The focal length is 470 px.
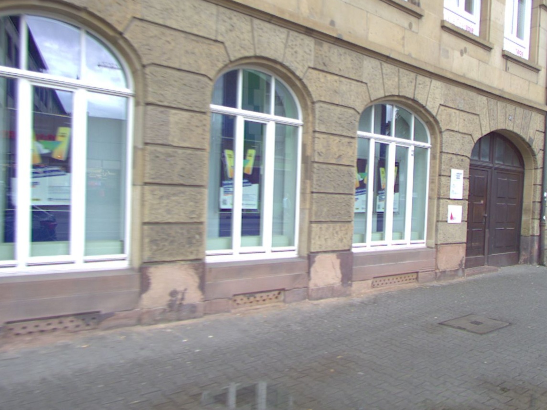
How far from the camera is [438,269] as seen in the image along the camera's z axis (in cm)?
810

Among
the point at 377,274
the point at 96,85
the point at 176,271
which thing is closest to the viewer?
the point at 96,85

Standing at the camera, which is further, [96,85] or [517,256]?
[517,256]

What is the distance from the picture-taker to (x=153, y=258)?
481 cm

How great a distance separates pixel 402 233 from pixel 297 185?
8.44 ft

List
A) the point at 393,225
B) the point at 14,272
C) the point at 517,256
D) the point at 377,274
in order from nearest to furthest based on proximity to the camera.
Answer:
the point at 14,272 < the point at 377,274 < the point at 393,225 < the point at 517,256

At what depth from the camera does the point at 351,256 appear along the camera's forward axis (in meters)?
6.66

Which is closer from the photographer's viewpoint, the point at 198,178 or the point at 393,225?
the point at 198,178

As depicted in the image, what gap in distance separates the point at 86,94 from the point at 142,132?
0.61 m

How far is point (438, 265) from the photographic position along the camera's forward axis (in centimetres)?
812

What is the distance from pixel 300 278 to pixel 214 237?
1269 mm

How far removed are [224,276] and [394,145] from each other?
3725 mm

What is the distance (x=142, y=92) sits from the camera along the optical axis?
4.79 meters

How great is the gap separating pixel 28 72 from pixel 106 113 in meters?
0.97

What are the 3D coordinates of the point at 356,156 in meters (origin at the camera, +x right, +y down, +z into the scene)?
(1.16, -0.66, 6.64)

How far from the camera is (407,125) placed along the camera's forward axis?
841 cm

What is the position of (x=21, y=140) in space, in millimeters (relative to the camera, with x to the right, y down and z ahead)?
(-2202, -539, 4191)

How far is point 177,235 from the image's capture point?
4.95 metres

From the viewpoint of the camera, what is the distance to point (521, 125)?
32.2ft

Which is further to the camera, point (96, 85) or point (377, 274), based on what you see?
point (377, 274)

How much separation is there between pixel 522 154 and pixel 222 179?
779 centimetres

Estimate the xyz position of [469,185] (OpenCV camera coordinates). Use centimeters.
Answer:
(358, -35, 859)

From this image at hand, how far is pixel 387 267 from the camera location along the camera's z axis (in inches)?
285
